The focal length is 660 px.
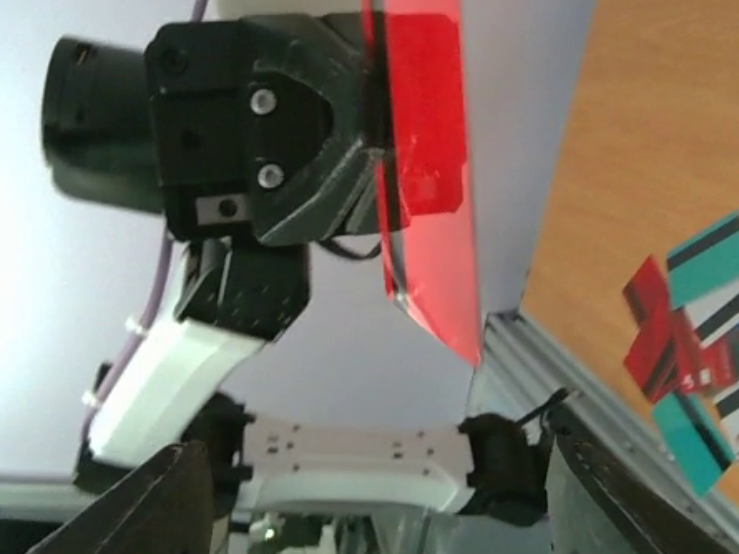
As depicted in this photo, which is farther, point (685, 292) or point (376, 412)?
point (376, 412)

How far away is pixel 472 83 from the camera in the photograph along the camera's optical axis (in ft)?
2.60

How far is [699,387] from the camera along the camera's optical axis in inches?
20.26

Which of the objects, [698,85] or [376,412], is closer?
[698,85]

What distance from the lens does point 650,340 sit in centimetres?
58.0

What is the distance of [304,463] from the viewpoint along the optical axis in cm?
53.2

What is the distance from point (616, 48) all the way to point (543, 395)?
1.261 ft

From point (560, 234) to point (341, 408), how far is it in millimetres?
383

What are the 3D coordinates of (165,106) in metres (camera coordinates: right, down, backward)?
(-0.062, -0.052, -0.196)

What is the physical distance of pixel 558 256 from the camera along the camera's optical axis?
74.8cm

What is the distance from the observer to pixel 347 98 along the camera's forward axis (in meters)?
0.13

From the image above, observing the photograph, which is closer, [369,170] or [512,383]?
[369,170]

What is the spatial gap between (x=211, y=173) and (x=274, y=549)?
59.39 inches

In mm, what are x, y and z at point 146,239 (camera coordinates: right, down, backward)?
(-261, -44, -767)

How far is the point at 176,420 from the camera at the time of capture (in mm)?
431

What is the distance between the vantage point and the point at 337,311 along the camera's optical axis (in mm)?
859

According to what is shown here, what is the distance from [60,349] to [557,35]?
0.72 metres
